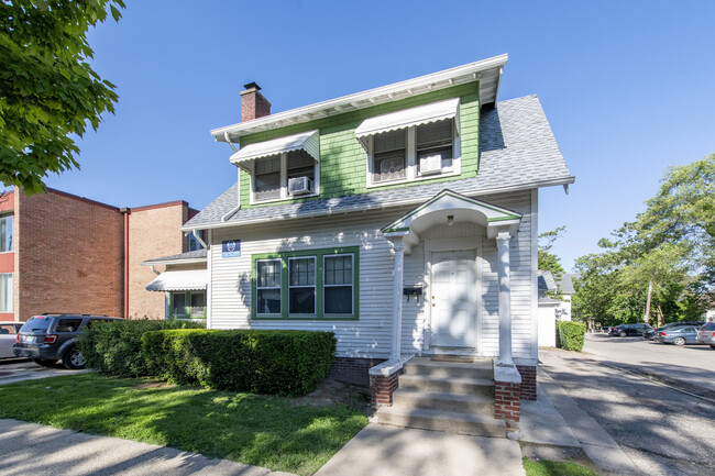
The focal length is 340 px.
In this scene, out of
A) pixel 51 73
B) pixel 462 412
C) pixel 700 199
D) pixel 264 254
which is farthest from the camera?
pixel 700 199

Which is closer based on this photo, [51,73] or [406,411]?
[51,73]

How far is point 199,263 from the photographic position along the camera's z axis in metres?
14.6

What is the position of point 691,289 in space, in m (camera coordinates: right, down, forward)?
(27.24, 4.22, 27.94)

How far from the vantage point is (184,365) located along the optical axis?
749cm

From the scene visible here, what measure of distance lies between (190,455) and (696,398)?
383 inches

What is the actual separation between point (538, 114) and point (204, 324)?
11528 mm

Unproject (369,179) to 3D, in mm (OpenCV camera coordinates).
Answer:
(286, -1442, 8469)

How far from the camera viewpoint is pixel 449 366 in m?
6.21

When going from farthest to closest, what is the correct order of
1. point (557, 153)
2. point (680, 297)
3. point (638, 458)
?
point (680, 297) → point (557, 153) → point (638, 458)

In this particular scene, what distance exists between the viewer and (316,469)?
3.86 m

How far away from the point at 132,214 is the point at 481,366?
21.8 m

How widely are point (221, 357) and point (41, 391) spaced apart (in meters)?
3.75

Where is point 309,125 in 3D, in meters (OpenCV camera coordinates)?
(-1.30, -3.05, 9.30)

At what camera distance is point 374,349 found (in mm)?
7805

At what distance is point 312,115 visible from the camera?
9117 millimetres

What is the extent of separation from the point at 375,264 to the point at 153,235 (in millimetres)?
17044

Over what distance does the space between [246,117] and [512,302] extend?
9.55m

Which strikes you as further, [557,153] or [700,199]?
[700,199]

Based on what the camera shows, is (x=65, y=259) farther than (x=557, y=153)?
Yes

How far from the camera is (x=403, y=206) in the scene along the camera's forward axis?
7848mm

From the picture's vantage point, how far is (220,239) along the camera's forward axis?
993cm

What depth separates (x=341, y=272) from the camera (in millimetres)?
8469
